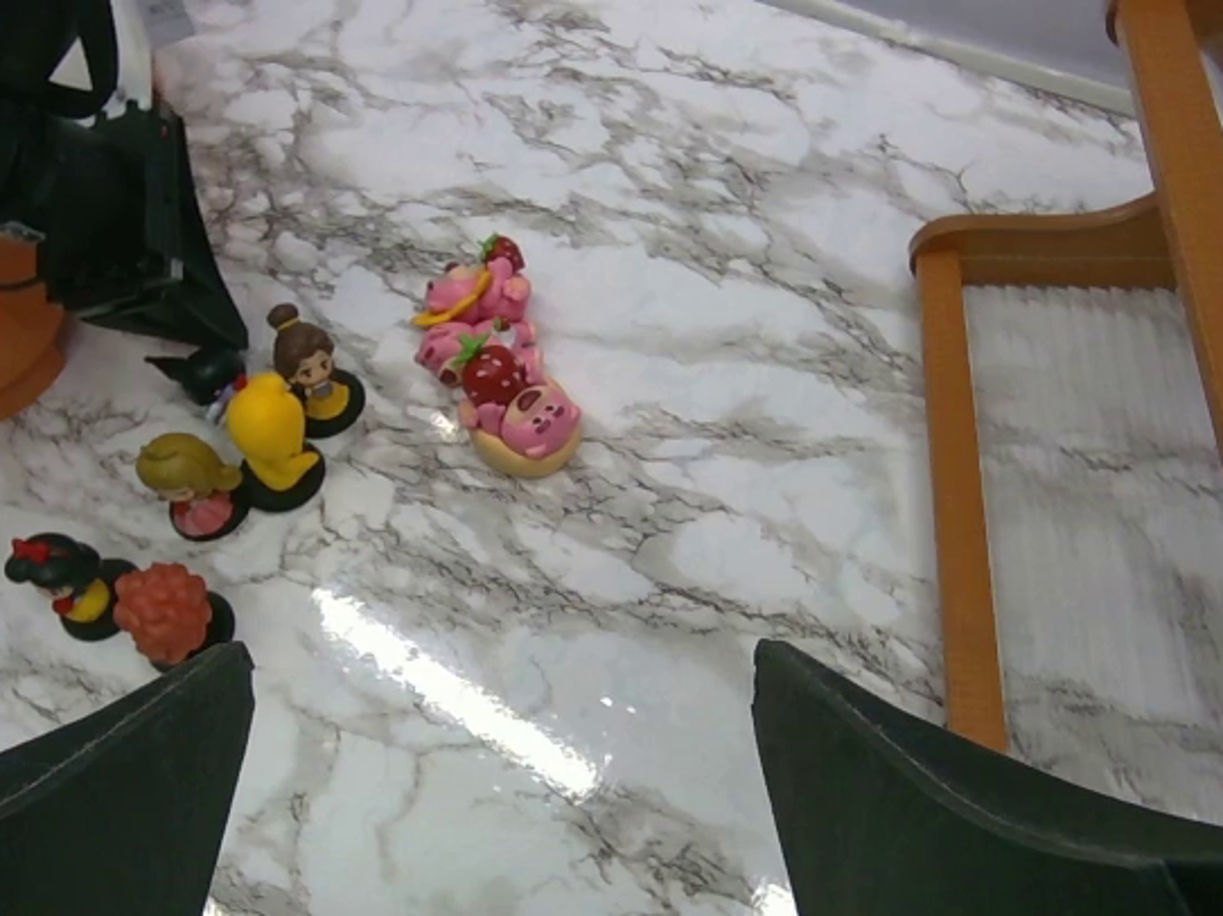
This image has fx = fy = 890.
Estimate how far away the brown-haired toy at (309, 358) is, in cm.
45.8
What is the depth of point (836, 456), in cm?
43.9
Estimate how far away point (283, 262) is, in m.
0.55
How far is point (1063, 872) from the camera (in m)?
0.06
